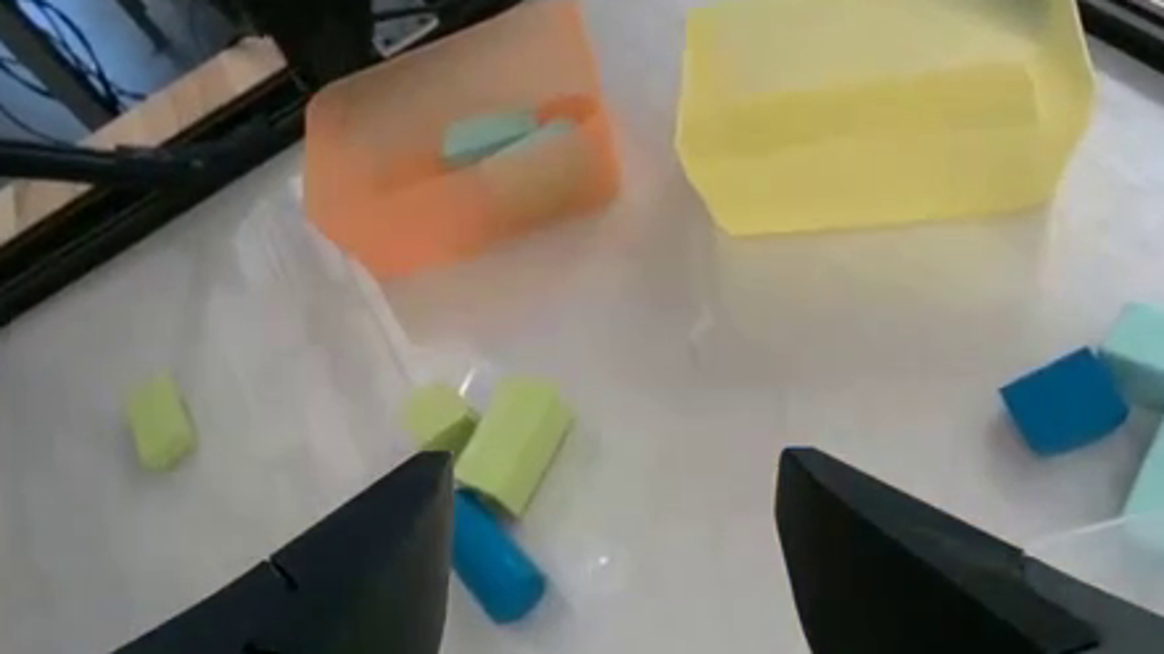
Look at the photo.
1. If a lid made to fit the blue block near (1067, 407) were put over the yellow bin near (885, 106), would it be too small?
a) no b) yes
b) yes
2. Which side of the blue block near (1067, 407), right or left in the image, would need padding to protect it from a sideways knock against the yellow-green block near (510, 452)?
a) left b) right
a) left
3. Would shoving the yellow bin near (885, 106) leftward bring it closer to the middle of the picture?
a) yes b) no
a) yes
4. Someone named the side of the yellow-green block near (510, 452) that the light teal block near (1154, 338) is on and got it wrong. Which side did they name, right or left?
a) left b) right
a) left
